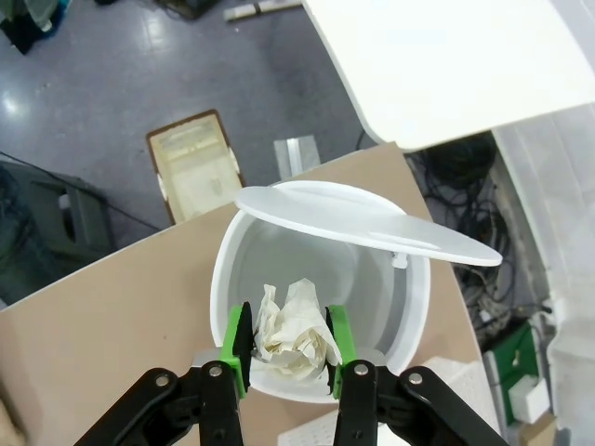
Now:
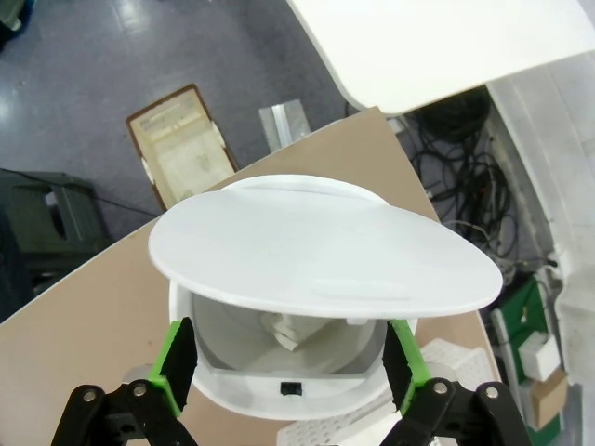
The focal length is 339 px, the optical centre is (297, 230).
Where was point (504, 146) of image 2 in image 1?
[507, 194]
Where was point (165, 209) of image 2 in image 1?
[174, 224]
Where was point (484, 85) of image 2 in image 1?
[491, 133]
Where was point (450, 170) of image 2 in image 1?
[453, 215]
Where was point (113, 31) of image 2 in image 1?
[141, 47]
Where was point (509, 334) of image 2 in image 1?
[500, 376]
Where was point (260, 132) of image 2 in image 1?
[274, 163]
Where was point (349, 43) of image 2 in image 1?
[374, 83]
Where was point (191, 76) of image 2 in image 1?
[212, 102]
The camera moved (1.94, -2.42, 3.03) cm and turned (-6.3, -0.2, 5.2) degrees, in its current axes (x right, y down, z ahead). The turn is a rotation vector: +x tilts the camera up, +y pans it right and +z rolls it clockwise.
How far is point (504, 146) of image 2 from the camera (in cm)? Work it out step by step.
In image 1: (507, 194)
Lens distortion: too large to triangulate
Depth by eye: about 125.9 cm
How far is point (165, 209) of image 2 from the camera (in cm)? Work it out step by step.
In image 1: (174, 224)
Lens distortion: too large to triangulate
Depth by eye: about 94.5 cm
